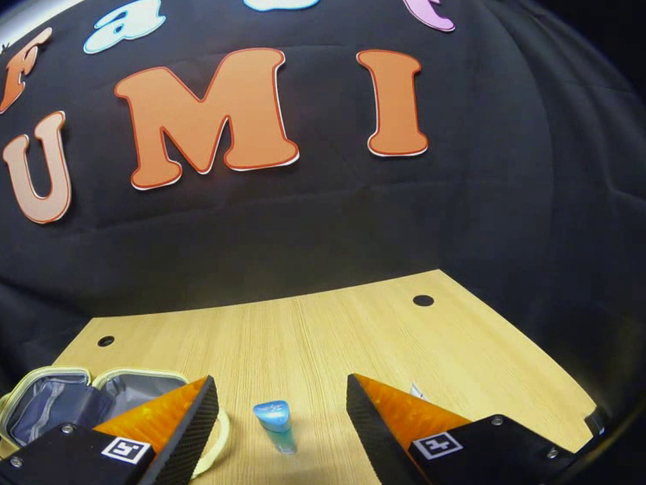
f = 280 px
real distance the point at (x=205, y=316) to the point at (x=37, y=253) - 55 cm
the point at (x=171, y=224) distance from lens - 55 cm
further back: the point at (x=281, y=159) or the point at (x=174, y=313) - the point at (x=174, y=313)
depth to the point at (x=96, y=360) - 44 cm
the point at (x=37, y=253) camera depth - 45 cm
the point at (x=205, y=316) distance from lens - 64 cm
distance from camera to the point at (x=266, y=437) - 31 cm
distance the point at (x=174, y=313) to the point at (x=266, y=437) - 50 cm
